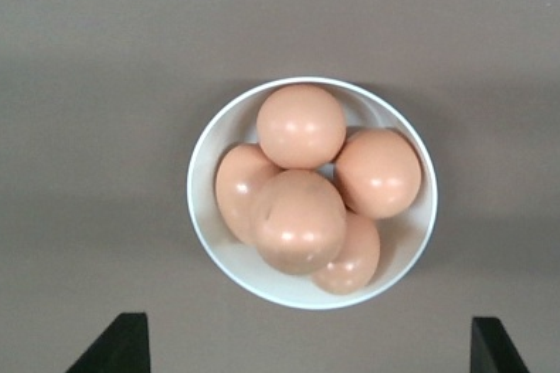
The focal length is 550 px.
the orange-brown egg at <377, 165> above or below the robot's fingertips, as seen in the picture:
above
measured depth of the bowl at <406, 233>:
27.3 cm
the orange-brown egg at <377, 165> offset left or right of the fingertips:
2.4 cm right
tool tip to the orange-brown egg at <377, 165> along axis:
9.1 cm
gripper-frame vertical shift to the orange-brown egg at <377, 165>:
3.3 cm up
